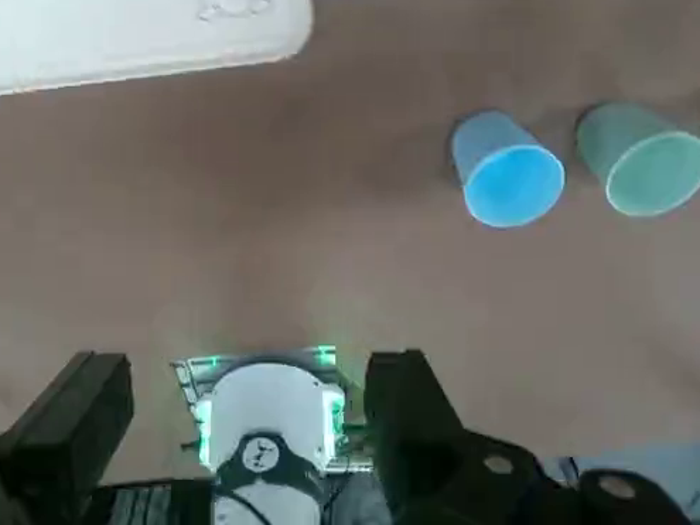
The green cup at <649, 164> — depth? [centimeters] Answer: It's 43.7 centimeters away.
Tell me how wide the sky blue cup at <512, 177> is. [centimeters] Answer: Approximately 7.2 centimeters.
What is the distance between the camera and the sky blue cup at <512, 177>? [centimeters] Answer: I'd say 44.4 centimeters.
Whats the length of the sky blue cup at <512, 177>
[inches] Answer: I'd guess 4.0 inches.
